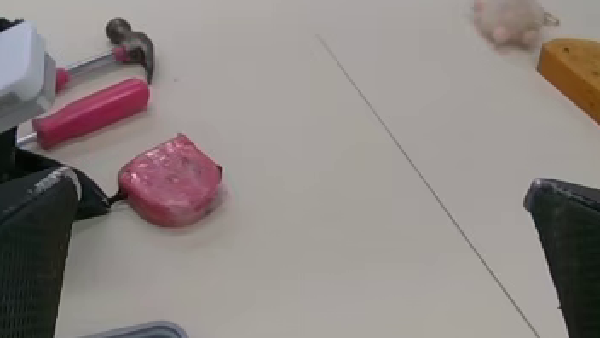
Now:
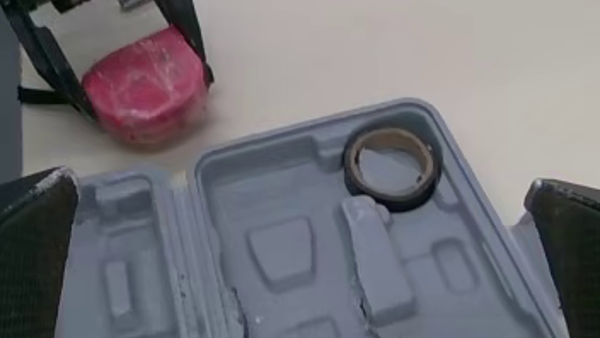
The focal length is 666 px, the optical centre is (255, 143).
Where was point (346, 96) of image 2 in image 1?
[112, 309]
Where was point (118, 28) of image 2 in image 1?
out of view
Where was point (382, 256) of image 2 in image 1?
out of view
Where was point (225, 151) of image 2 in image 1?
out of view
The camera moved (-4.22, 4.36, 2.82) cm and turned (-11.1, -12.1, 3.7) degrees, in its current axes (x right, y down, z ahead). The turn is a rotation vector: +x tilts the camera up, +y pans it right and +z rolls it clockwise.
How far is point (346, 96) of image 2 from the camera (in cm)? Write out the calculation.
Same point in image 1: (112, 309)
Lens distortion: small
Corrected for the turn = (112, 309) rotated by (11.1, 12.1, -3.7) degrees = (263, 178)
Shift in x = 263 - 346 = -83 px
Pixels from centre = 263 - 255 = 8 px
Depth = (focal length · move right - pixels from centre · move ahead) / shift = (666 · (-4.22) - 8 · 2.82) / (-83) = (-2810.52 - 22.56) / (-83) = -2833.08 / (-83) = 34.1 cm
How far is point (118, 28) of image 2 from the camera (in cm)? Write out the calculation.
Same point in image 1: out of view, so can't triangulate
Depth by eye ≈ 39.6 cm
